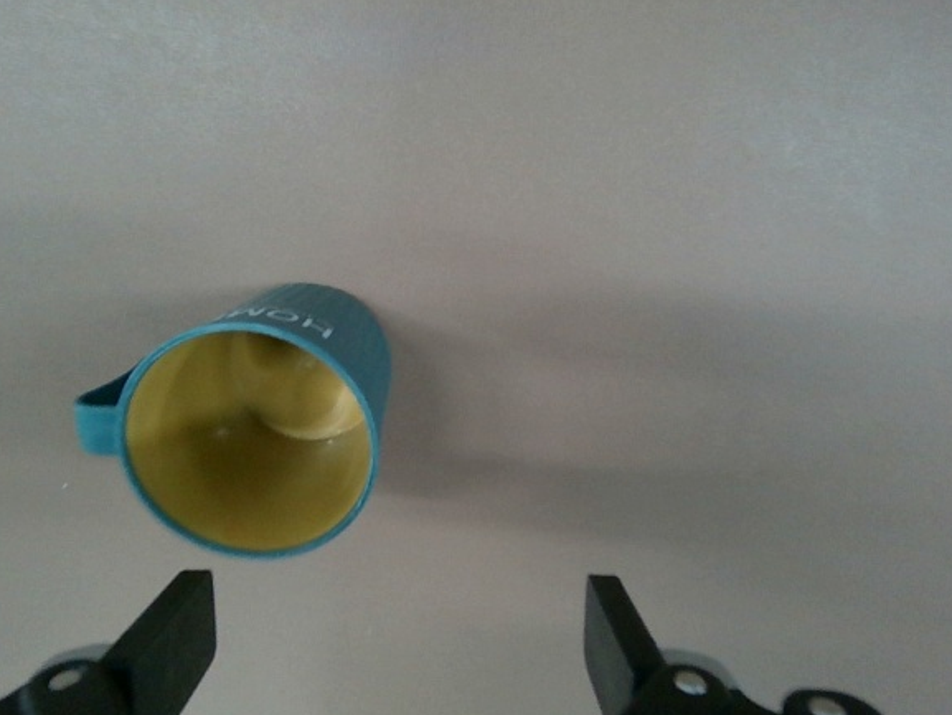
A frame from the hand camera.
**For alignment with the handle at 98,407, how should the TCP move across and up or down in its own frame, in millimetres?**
left 113 mm, up 34 mm

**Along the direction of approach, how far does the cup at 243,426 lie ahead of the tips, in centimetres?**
12.7 cm

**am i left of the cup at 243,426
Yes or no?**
no

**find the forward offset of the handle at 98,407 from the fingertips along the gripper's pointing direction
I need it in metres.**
0.066 m

